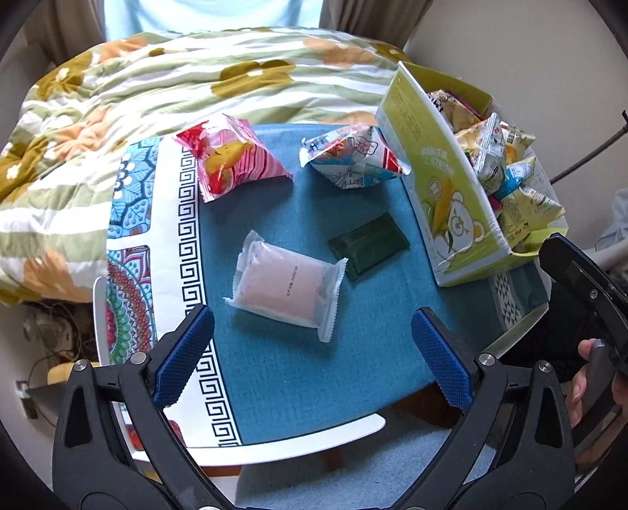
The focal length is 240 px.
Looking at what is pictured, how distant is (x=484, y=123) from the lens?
218 millimetres

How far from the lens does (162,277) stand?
22.7cm

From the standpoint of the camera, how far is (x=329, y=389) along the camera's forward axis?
0.723 ft

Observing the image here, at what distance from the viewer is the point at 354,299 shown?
264 millimetres

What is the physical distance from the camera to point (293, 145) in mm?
329

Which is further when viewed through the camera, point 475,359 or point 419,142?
point 419,142

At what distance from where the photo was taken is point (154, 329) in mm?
205

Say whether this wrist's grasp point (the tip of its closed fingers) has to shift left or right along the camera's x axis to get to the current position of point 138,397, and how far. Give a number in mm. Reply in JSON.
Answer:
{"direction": "left", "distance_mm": 54}

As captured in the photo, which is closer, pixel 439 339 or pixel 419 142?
pixel 439 339

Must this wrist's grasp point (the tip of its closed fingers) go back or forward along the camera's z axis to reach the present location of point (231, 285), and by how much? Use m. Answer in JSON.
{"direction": "forward", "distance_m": 0.112}

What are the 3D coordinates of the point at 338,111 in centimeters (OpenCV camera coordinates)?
(7.2, -38.1, 63.5)

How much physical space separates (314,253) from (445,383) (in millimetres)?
211

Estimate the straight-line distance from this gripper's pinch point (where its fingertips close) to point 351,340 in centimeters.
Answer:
14.2

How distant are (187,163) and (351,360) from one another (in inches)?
12.54

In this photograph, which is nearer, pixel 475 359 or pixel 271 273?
pixel 475 359

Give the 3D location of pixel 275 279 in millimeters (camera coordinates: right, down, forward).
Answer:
(-36, 36, 223)

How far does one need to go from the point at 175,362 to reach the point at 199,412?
18.1 centimetres

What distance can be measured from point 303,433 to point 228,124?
34.7 centimetres

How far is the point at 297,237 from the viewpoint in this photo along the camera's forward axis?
278mm

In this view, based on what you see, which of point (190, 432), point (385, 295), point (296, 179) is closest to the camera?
point (190, 432)

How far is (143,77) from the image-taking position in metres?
0.539

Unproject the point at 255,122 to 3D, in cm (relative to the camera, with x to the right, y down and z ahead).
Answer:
(-14.6, -29.8, 54.5)

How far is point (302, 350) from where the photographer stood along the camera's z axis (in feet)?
0.761

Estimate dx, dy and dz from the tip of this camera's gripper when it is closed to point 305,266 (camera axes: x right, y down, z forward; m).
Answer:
(-0.008, -0.011, 0.101)

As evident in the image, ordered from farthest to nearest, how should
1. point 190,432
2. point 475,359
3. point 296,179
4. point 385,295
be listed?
point 296,179 > point 385,295 > point 190,432 > point 475,359

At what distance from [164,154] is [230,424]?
349 mm

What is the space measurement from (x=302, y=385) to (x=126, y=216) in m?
0.289
